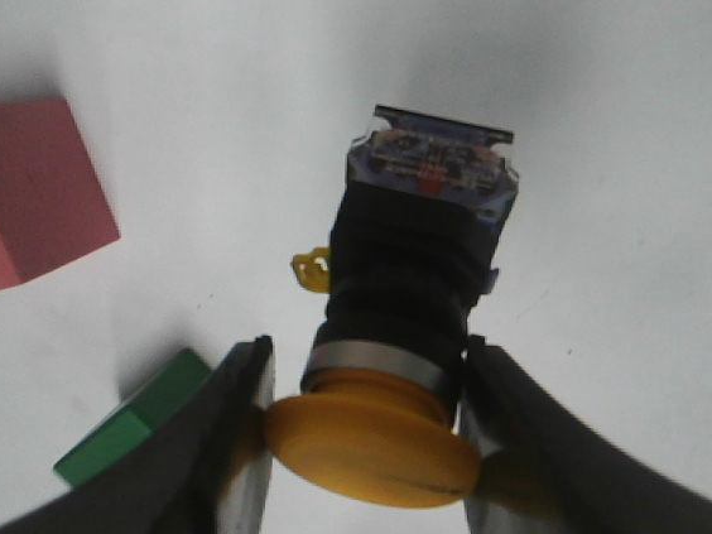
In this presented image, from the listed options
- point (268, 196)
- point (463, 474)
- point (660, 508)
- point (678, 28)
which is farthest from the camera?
point (268, 196)

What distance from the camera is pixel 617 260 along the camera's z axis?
0.220 m

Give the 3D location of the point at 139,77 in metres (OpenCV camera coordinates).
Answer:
(-0.081, -0.071, 0.234)

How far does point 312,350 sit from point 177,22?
16.4 cm

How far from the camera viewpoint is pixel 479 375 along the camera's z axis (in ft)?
0.347

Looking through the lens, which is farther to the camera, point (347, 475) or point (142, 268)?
point (142, 268)

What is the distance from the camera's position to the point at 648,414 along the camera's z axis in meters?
0.235

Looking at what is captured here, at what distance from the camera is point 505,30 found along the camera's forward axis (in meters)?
0.202

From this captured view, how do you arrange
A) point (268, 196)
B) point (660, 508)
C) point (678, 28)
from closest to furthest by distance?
point (660, 508) < point (678, 28) < point (268, 196)

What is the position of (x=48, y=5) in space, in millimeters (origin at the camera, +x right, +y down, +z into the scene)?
(-115, -98, 233)

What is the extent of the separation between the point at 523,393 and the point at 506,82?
5.52 inches

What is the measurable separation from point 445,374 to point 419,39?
14.0cm

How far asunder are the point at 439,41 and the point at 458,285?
0.392ft

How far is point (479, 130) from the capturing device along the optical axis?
0.431 ft

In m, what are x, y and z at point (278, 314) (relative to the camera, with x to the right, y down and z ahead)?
(-0.031, 0.019, 0.253)

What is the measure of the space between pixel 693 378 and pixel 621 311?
0.037m

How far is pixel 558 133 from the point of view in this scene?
0.688 ft

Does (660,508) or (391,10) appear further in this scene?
(391,10)

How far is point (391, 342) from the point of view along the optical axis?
0.105 metres

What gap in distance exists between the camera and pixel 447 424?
111mm

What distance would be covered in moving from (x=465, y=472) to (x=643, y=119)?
156 millimetres

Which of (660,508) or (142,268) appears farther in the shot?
(142,268)

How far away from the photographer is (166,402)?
233 millimetres
